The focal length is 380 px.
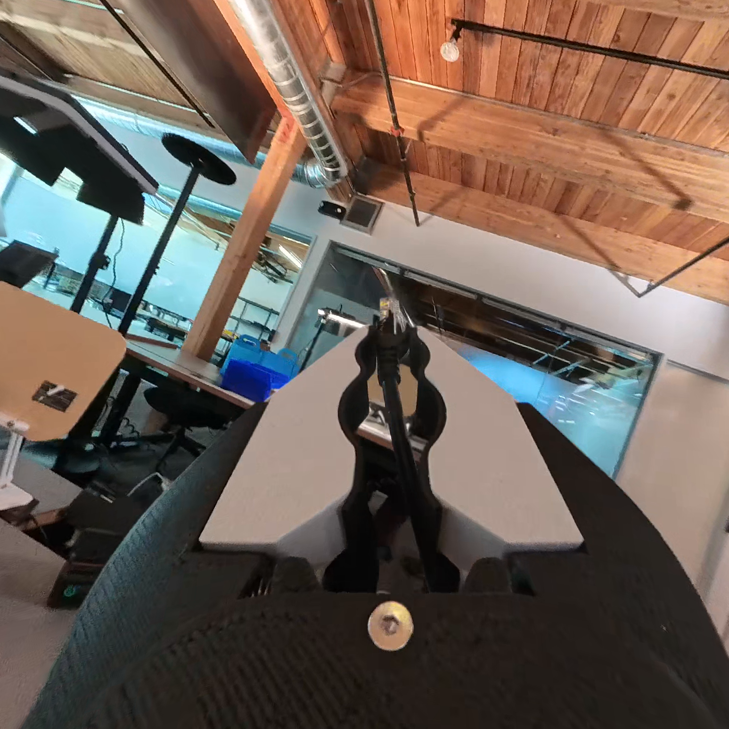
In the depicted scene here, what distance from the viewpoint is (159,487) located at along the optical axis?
7.234ft

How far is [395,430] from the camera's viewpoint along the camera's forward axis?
12.9cm

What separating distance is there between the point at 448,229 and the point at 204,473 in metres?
4.45

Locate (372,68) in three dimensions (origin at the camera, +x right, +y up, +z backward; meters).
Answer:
(0.079, 2.408, -3.082)

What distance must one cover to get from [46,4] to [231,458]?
626.1cm

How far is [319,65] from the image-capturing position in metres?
3.09

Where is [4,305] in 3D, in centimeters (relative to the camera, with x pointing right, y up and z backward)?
(-70.6, 11.7, -81.3)

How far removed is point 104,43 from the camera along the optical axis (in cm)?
397.2

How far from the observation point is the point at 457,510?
6.8 centimetres

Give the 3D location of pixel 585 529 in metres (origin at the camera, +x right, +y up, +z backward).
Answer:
(0.039, -0.029, -0.063)

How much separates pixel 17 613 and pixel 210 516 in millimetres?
732

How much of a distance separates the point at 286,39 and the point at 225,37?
31.89 inches

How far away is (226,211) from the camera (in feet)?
16.70

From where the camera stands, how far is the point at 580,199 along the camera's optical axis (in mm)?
3424

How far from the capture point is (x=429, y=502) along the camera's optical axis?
0.07 m

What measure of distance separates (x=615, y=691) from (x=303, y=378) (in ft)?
0.28

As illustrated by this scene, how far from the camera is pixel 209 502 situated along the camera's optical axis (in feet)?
0.24

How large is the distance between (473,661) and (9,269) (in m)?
2.44
